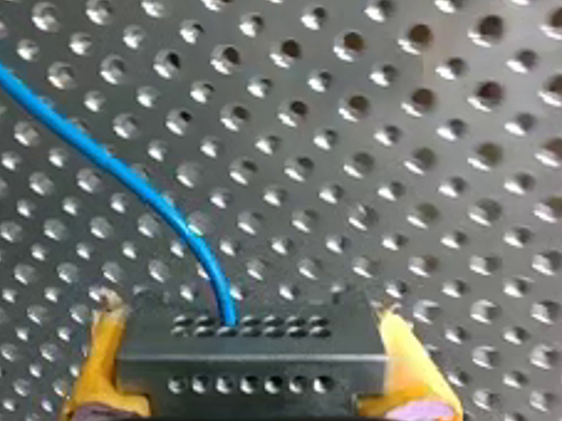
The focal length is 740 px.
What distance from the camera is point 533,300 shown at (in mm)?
266

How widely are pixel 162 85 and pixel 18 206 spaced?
3.22 inches

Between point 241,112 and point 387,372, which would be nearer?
point 387,372

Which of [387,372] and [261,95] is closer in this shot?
[387,372]

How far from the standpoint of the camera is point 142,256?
0.287m

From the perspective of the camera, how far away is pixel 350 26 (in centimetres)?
23.4

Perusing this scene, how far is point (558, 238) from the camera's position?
0.254 metres

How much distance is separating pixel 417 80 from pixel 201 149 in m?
0.077

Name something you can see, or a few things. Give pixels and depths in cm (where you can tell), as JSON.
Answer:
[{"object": "perforated table", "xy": [513, 169], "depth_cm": 24.6}, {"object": "black connector", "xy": [251, 350], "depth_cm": 11.1}, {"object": "blue cable", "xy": [70, 130]}]

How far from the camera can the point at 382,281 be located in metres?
0.273

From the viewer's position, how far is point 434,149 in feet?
0.811

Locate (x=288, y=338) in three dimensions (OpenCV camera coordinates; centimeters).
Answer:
(0.1, 2.0, 11.4)

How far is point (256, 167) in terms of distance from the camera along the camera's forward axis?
26.2 cm

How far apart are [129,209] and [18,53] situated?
2.66 inches

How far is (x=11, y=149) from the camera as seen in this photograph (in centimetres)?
27.5

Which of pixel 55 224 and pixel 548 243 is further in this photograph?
pixel 55 224

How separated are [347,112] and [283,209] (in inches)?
1.67

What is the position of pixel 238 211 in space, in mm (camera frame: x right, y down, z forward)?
(-15, 0, 270)
